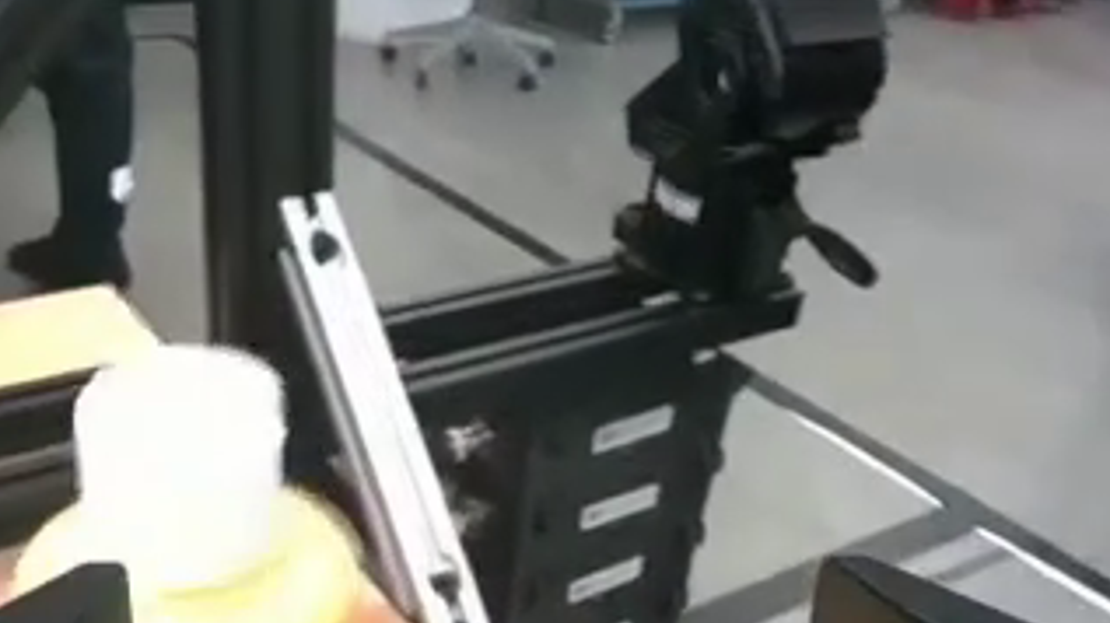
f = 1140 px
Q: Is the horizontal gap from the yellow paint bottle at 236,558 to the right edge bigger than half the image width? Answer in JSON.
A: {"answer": "yes"}
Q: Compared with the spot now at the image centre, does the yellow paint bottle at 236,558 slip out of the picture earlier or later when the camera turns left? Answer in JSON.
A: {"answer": "later"}
